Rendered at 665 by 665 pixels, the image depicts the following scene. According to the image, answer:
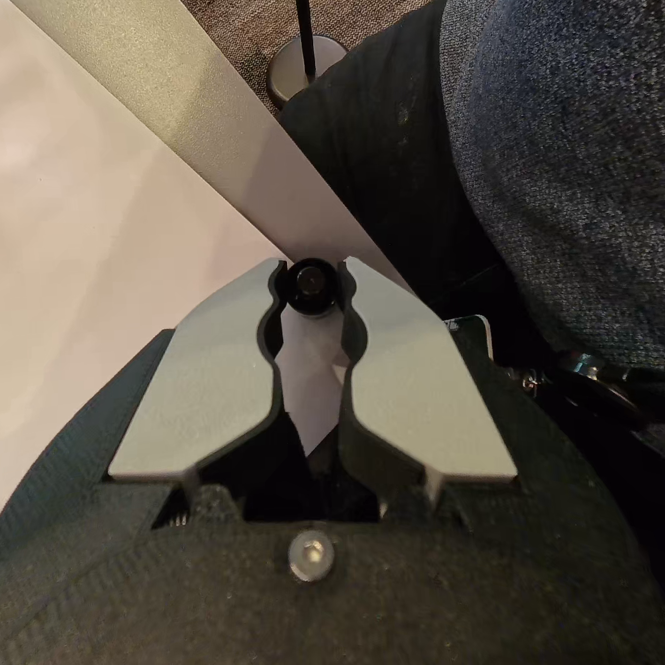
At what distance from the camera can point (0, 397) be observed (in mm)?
144

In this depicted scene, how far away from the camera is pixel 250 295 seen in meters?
0.103

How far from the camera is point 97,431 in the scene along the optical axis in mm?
69

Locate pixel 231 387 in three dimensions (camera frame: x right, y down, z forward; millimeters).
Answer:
(-21, 11, 78)

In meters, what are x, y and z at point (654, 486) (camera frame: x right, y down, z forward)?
(0.156, 0.073, 0.205)

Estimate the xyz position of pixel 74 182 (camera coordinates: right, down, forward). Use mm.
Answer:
(-111, -65, 149)

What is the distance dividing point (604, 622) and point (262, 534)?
43mm

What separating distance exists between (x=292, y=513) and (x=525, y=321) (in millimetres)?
138

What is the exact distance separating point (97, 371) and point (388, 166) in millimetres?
222

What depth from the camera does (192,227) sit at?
0.147 m

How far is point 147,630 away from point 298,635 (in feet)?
0.056

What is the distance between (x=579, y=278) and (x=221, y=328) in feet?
0.433

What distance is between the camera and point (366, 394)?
0.079 m

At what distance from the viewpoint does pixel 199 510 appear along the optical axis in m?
0.059

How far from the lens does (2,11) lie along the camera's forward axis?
15.6cm

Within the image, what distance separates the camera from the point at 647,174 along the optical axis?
108 mm

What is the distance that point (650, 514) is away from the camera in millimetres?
210

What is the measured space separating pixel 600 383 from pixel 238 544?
11.7 centimetres
